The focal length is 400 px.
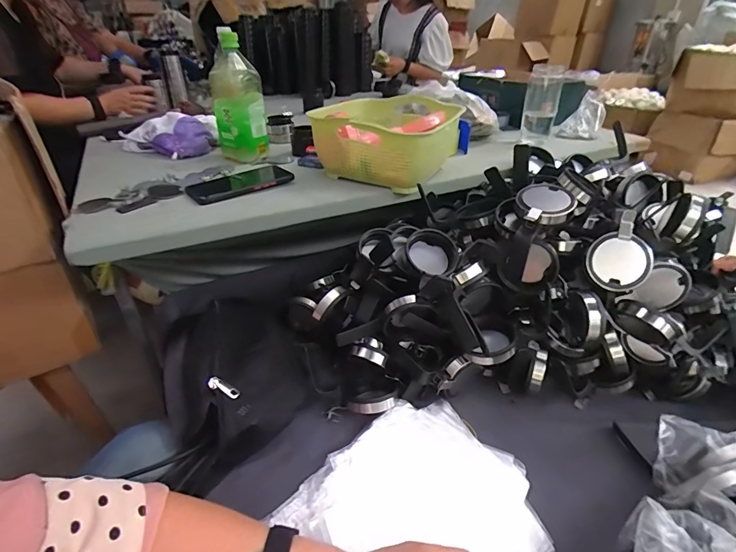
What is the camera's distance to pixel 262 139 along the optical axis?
80.1 cm

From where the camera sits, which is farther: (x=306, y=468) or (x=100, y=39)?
(x=100, y=39)

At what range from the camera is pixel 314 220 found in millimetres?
619

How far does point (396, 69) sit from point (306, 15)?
34.14 inches

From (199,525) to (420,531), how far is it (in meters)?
0.20

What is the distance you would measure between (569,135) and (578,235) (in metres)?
0.56

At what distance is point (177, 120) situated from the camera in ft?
2.75

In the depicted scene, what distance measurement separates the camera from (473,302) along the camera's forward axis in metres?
0.53

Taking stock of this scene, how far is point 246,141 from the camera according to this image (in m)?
0.80

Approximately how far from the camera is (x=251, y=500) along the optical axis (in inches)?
16.44

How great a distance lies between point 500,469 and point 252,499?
26.6cm

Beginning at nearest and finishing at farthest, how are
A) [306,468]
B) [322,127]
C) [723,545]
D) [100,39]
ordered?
[723,545] → [306,468] → [322,127] → [100,39]

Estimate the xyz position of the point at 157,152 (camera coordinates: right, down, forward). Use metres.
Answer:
(-0.466, -0.274, 0.883)

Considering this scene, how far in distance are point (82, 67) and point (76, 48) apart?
0.946 feet

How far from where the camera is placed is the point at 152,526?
0.989 feet

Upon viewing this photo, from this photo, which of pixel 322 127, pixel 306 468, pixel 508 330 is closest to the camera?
pixel 306 468

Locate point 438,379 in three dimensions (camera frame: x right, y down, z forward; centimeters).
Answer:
(8.7, 12.8, 49.2)

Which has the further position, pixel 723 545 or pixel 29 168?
pixel 29 168

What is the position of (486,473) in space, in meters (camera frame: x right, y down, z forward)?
(0.128, 0.213, 0.430)

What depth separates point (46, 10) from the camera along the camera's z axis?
1.37 m

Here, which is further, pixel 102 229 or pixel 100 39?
pixel 100 39

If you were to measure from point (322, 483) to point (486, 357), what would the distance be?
23.0cm

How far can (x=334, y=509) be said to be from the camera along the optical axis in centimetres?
39.4
